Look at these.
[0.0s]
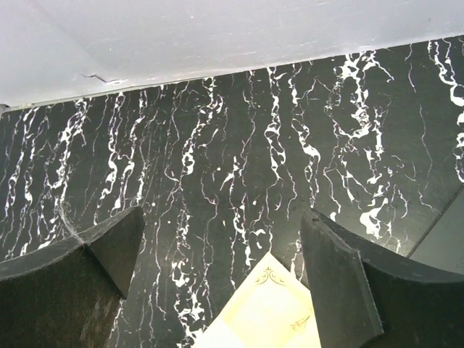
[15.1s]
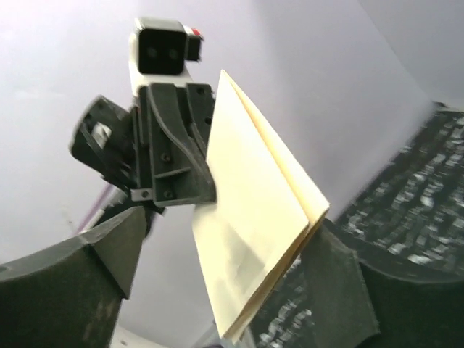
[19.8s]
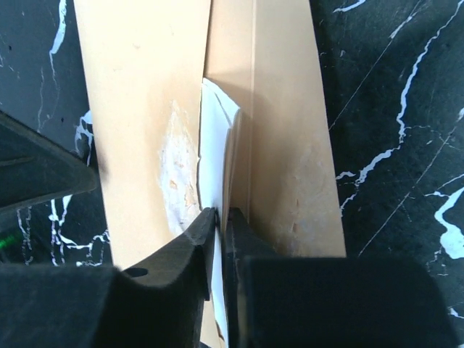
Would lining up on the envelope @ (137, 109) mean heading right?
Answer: no
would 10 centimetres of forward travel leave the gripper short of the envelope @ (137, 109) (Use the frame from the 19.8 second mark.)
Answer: no
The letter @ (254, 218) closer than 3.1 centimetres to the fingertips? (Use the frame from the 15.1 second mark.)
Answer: yes
